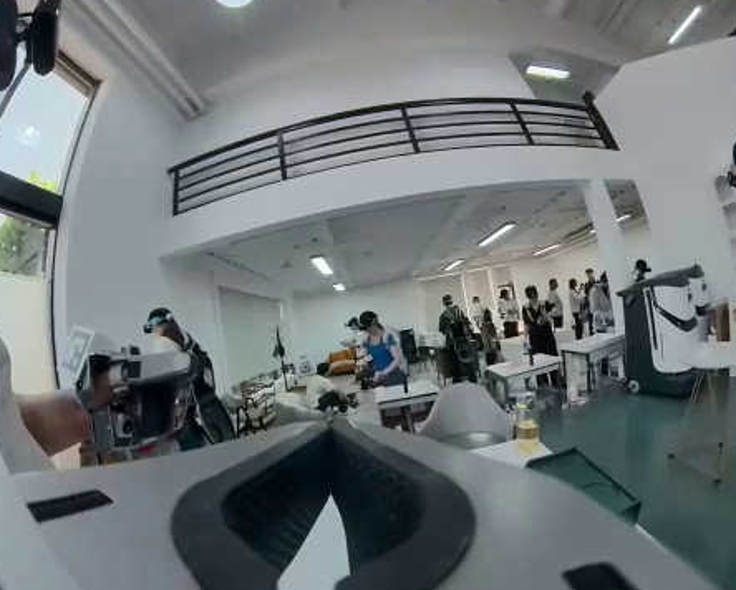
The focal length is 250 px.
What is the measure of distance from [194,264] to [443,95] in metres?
4.25

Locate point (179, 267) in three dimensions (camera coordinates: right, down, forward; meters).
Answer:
(-2.520, -0.386, 2.811)

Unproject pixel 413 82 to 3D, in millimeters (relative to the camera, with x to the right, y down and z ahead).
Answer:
(705, -2914, 2867)

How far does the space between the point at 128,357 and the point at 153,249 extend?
317.8 centimetres

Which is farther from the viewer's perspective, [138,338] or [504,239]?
[504,239]

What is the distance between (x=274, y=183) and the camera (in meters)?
2.58

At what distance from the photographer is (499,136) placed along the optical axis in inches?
107.74

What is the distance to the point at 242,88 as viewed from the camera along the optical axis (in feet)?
9.49

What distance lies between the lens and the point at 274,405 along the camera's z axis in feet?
12.58

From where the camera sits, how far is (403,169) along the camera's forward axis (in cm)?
249.3

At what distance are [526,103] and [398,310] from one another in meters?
4.89

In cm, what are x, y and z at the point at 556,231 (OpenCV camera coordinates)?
(461.3, -154.3, 541.4)

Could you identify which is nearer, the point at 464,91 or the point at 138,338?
the point at 138,338

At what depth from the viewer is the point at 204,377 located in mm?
1491

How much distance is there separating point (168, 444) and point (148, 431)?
7.301 feet

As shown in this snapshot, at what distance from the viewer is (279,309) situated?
621.7 centimetres

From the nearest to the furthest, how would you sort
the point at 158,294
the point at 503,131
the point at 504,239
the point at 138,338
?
the point at 138,338, the point at 158,294, the point at 503,131, the point at 504,239

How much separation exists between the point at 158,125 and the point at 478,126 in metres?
4.31

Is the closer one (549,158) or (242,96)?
(549,158)

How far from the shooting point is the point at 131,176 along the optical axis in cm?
200.0

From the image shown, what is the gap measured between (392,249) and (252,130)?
3242mm

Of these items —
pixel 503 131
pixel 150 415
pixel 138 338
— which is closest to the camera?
pixel 150 415

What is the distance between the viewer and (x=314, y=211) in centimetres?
246.8
